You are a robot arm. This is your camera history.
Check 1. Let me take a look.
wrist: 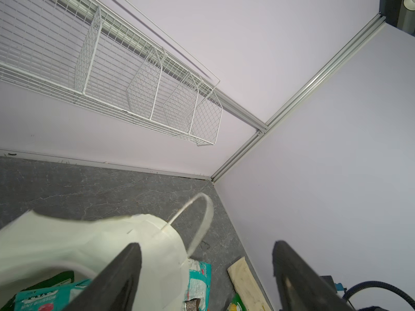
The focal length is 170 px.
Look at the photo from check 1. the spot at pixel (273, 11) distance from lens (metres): 0.469
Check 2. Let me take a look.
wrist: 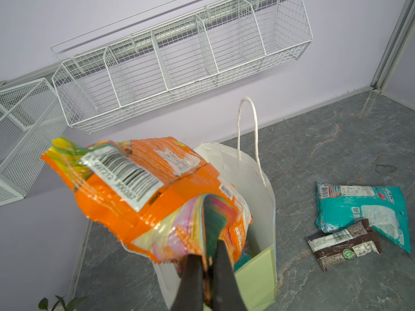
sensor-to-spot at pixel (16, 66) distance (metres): 0.414
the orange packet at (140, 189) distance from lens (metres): 0.075
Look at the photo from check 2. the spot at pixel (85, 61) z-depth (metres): 0.424
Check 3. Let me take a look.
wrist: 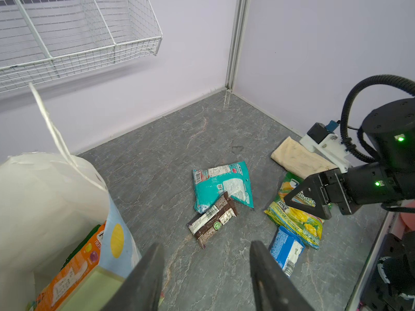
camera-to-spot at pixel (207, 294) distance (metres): 0.351
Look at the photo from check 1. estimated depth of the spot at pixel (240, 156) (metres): 0.953
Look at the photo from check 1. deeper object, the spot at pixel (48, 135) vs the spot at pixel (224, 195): spot at pixel (224, 195)
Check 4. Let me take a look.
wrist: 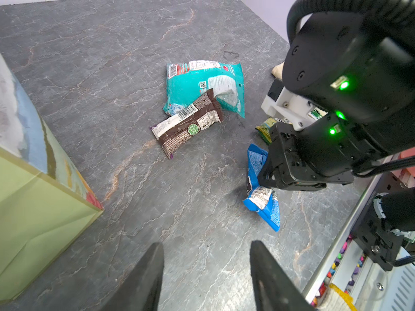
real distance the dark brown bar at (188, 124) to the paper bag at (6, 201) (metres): 0.209
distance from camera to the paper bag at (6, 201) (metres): 0.105
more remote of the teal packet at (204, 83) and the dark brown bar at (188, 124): teal packet
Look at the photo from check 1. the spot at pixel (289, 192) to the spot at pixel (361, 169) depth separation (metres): 0.139
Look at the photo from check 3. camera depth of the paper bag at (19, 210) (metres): 0.237
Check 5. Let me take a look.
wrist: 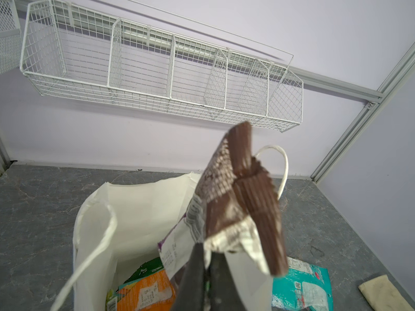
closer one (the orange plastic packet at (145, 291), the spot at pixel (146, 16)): orange plastic packet at (145, 291)
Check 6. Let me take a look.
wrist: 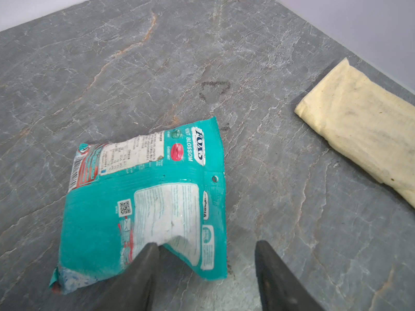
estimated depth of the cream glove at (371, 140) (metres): 0.214
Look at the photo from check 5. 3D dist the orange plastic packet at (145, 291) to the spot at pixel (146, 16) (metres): 0.493
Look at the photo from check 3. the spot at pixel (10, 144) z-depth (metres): 0.444
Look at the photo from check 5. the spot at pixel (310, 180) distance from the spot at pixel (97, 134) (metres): 0.894
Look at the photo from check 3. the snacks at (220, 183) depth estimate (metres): 0.461
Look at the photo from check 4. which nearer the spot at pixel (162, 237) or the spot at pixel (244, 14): spot at pixel (162, 237)
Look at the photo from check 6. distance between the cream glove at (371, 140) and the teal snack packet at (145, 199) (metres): 0.263
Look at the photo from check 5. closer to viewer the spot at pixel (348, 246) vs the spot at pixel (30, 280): spot at pixel (30, 280)
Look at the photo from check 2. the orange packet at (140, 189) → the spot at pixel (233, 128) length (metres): 0.649
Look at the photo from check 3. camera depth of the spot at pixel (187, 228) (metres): 0.427
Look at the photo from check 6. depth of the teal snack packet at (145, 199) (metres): 0.139
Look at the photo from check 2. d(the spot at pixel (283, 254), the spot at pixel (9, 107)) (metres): 0.747
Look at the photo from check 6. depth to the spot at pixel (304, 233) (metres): 0.181
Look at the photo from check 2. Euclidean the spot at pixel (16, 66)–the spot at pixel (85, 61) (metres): 0.164
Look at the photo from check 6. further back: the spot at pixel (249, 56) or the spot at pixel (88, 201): spot at pixel (249, 56)
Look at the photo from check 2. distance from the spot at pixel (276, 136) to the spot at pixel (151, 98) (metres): 0.453
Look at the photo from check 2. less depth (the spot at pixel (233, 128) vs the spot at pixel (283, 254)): spot at pixel (283, 254)
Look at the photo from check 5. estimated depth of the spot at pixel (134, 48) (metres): 0.409
